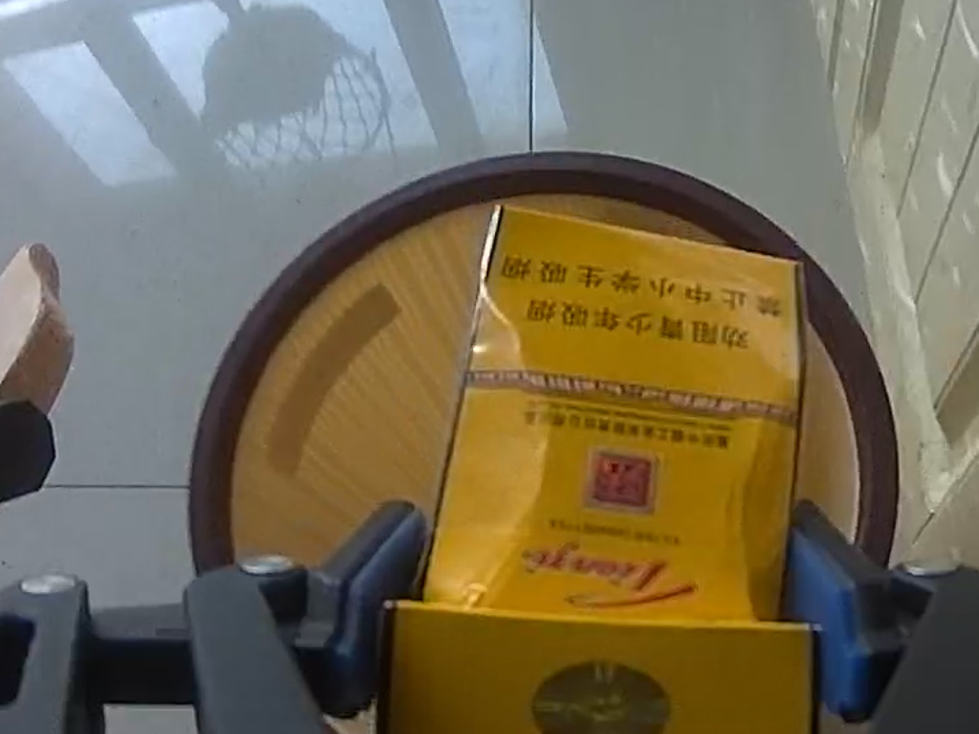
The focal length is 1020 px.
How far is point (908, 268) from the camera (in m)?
0.453
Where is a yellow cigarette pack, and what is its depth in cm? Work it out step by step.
Pixel: (634, 375)
Edges: (460, 402), (794, 463)
Apparent span = sqrt((794 - 460)^2 + (463 - 402)^2) = 340 px
Real span: about 4.4 cm
Depth = focal length * real span / apparent span = 1020 * 4.4 / 340 = 13.2 cm
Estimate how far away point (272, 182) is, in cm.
72.4
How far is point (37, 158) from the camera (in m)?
0.762
